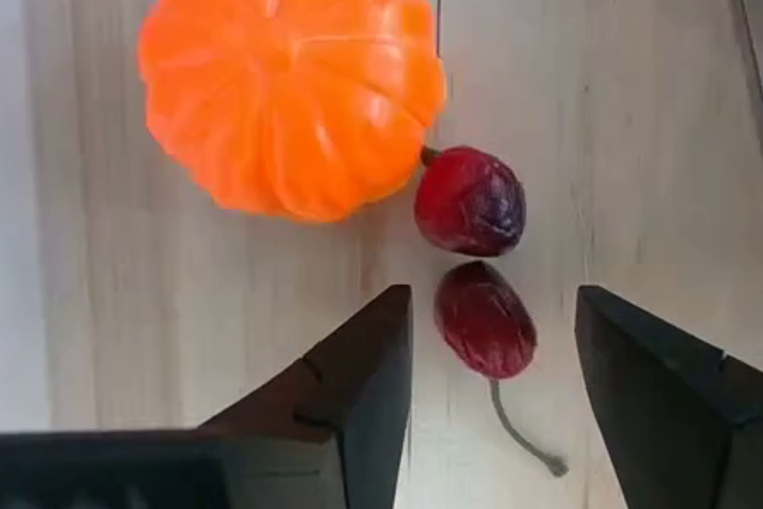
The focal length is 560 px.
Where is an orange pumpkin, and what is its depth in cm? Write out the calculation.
Pixel: (292, 71)
Endpoints: (137, 45), (443, 94)
Apparent size = √((443 − 137)² + (94 − 45)²) = 310 px
Actual size ≈ 5.0 cm
Distance from the camera = focal length × actual size ÷ apparent size = 560 × 5.0 ÷ 310 = 9.0 cm
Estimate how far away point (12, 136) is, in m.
0.113
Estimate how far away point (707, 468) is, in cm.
6.4
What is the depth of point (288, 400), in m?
0.063
